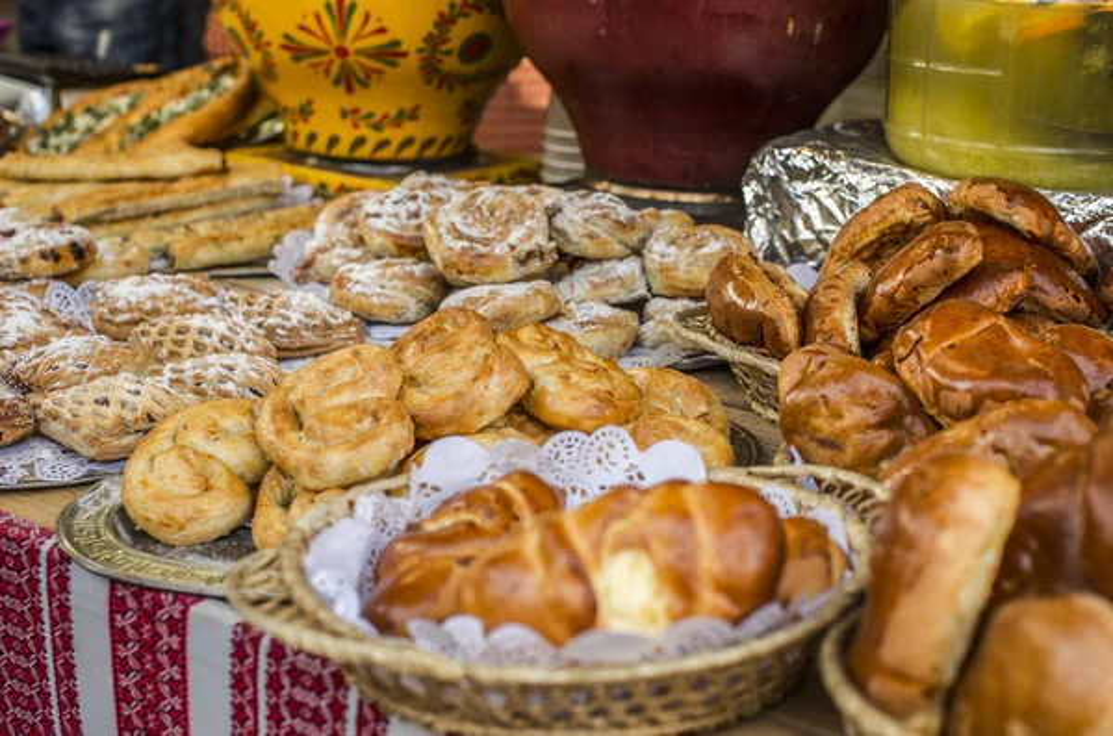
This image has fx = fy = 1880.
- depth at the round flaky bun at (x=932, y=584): 75.2 cm
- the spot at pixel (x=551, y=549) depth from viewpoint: 81.5 cm
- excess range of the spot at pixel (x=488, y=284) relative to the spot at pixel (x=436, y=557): 58.7 cm
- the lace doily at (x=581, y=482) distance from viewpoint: 96.9 cm
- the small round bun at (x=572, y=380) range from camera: 109.8 cm
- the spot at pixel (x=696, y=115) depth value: 163.5 cm
